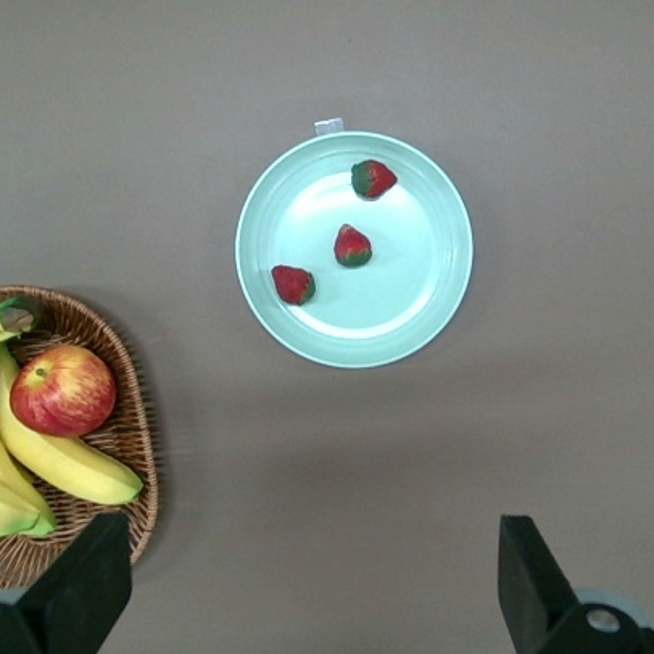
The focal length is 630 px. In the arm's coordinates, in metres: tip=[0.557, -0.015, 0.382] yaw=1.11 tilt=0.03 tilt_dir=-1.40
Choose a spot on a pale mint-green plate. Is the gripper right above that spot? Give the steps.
Pale mint-green plate: pixel (371, 313)
Spot straight below the gripper: (354, 318)
Gap right in the image ~ 0.015 m
Gap up in the image ~ 0.005 m
Image right, in the arm's axes = (cos(yaw), sin(yaw)) = (cos(1.11), sin(1.11)) = (0.445, 0.896)
Image up, in the arm's axes = (-sin(yaw), cos(yaw)) = (-0.896, 0.445)
Move = gap right * image right + gap up * image up = 0.015 * (0.445, 0.896) + 0.005 * (-0.896, 0.445) = (0.002, 0.016) m
New position = tip + move = (0.557, -0.015) + (0.002, 0.016) = (0.559, 0.001) m
Length of the move = sqrt(0.002**2 + 0.016**2) = 0.016 m
Lined up (within 0.02 m)? 0.016 < 0.02, so yes
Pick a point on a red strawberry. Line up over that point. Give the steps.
Red strawberry: pixel (371, 176)
Spot straight below the gripper: (354, 318)
Gap right in the image ~ 0.017 m
Gap up in the image ~ 0.121 m
Image right, in the arm's axes = (cos(yaw), sin(yaw)) = (cos(1.11), sin(1.11)) = (0.445, 0.896)
Image up, in the arm's axes = (-sin(yaw), cos(yaw)) = (-0.896, 0.445)
Move = gap right * image right + gap up * image up = 0.017 * (0.445, 0.896) + 0.121 * (-0.896, 0.445) = (-0.101, 0.069) m
New position = tip + move = (0.557, -0.015) + (-0.101, 0.069) = (0.456, 0.054) m
Length of the move = sqrt((-0.101)**2 + 0.069**2) = 0.122 m
Lined up before the move (within 0.02 m)? 0.122 >= 0.02, so no
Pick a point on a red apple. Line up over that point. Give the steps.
Red apple: pixel (63, 390)
Spot straight below the gripper: (354, 318)
Gap right in the image ~ -0.227 m
Gap up in the image ~ -0.045 m
Image right, in the arm's axes = (cos(yaw), sin(yaw)) = (cos(1.11), sin(1.11)) = (0.445, 0.896)
Image up, in the arm's axes = (-sin(yaw), cos(yaw)) = (-0.896, 0.445)
Move = gap right * image right + gap up * image up = -0.227 * (0.445, 0.896) + (-0.045) * (-0.896, 0.445) = (-0.061, -0.223) m
New position = tip + move = (0.557, -0.015) + (-0.061, -0.223) = (0.496, -0.238) m
Length of the move = sqrt((-0.061)**2 + (-0.223)**2) = 0.231 m
Lined up before the move (within 0.02 m)? 0.231 >= 0.02, so no
